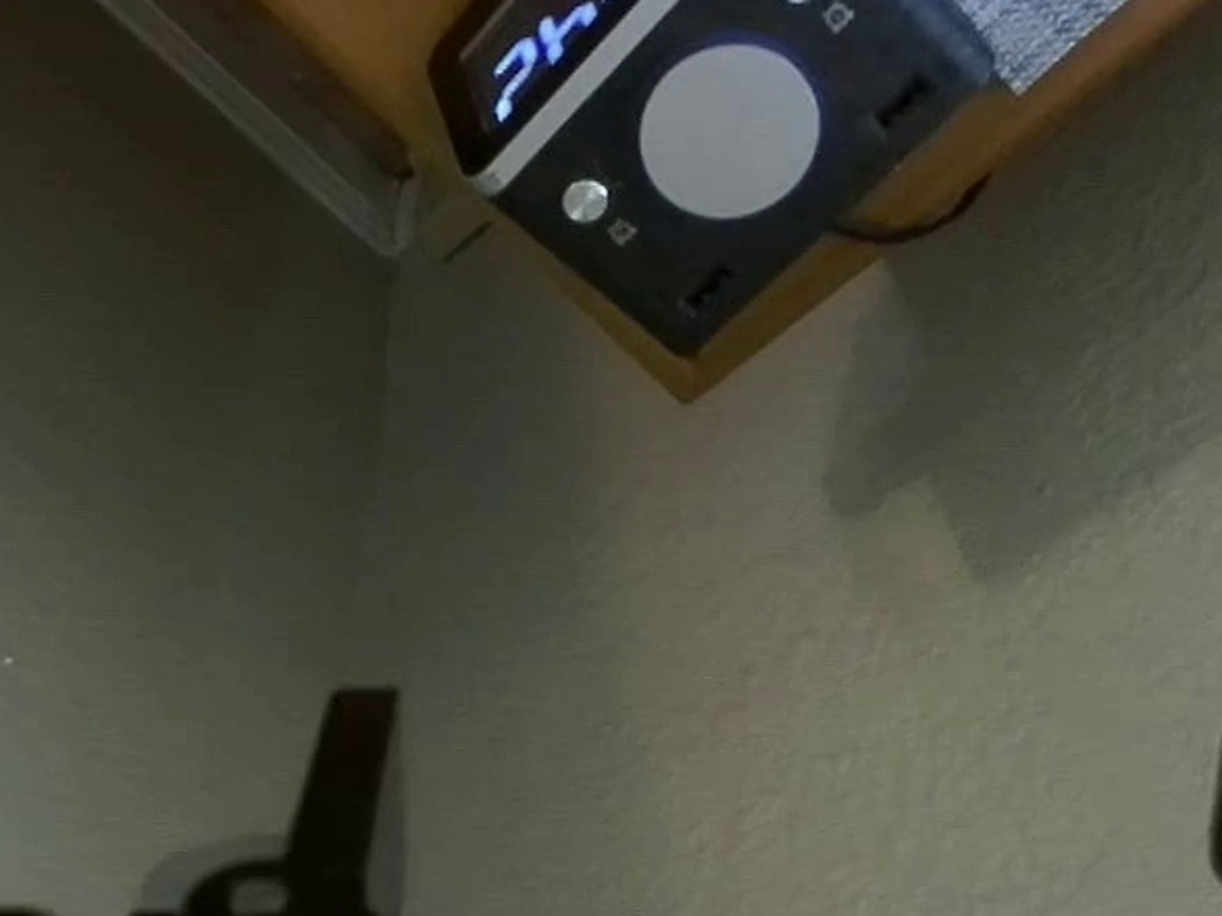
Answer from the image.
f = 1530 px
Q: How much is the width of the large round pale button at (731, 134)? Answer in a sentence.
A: A gripper closing on the large round pale button at (731, 134) needs an opening of about 3.9cm.
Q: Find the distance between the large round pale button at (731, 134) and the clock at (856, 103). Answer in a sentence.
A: distance from the large round pale button at (731, 134) to the clock at (856, 103) is roughly 2.8cm
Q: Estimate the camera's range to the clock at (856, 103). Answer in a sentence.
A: The clock at (856, 103) lies at roughly 33.1cm from the camera.
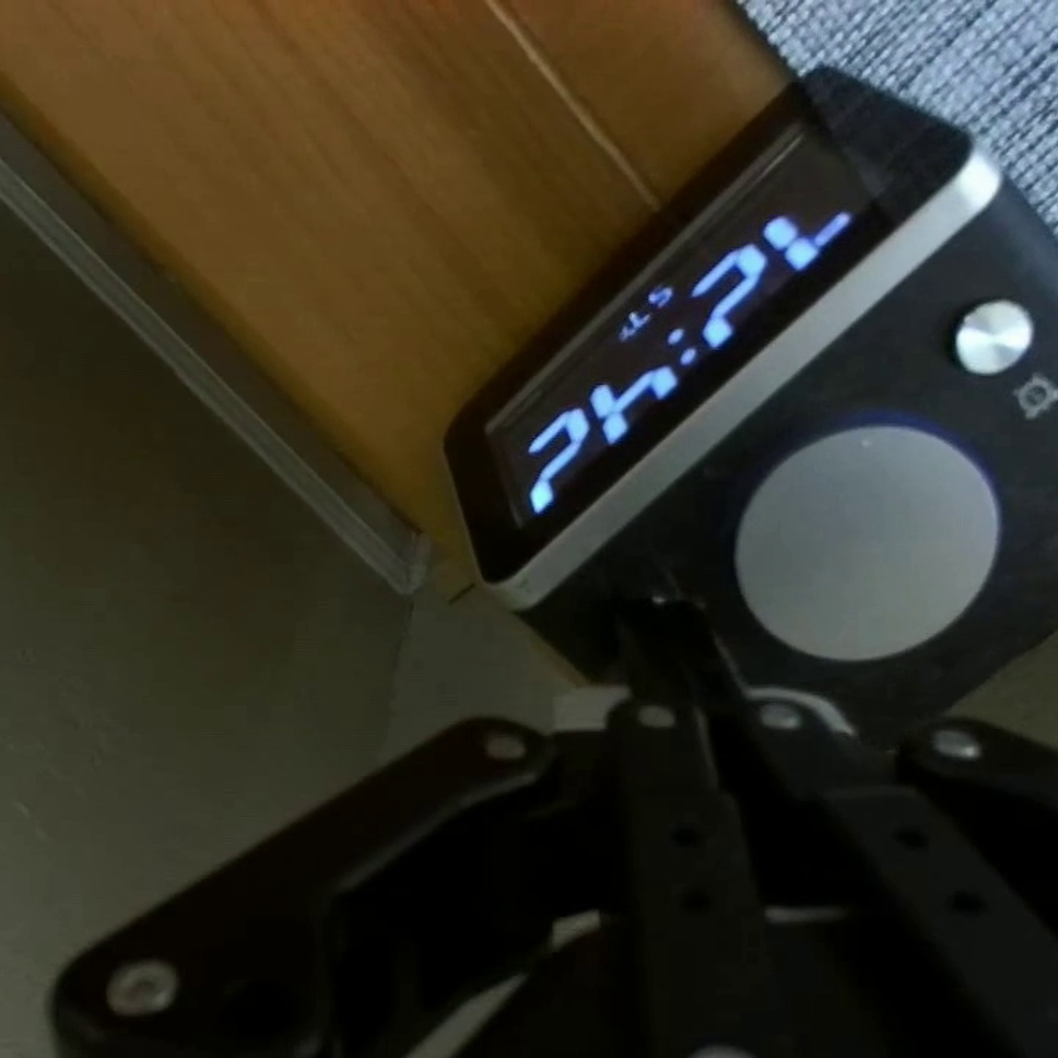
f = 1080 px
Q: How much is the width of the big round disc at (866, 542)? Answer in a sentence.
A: A gripper closing on the big round disc at (866, 542) needs an opening of about 3.9cm.
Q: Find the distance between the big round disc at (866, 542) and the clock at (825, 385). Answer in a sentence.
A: distance from the big round disc at (866, 542) to the clock at (825, 385) is roughly 2.6cm
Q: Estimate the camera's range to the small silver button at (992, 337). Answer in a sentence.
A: The small silver button at (992, 337) lies at roughly 15.4cm from the camera.
